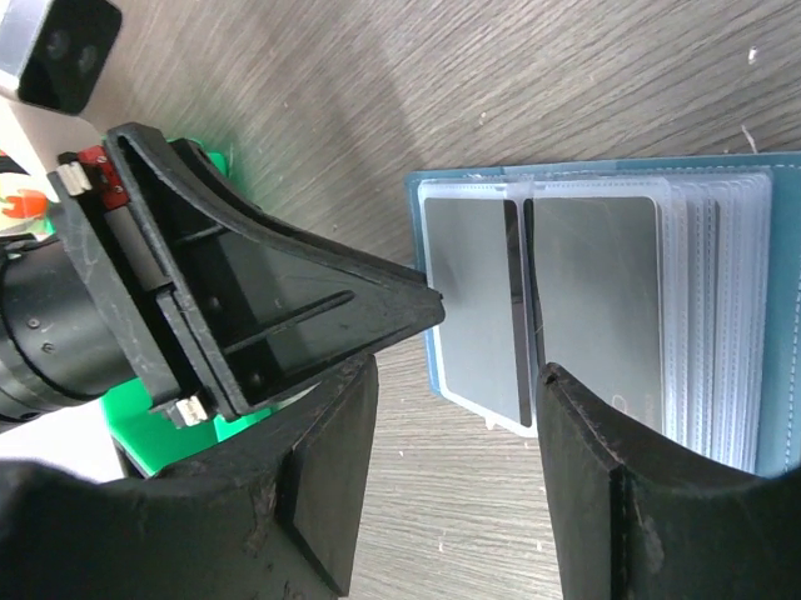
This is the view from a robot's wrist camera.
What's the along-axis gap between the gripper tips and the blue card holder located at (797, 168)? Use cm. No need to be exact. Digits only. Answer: 3
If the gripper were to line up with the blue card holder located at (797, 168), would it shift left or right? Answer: right
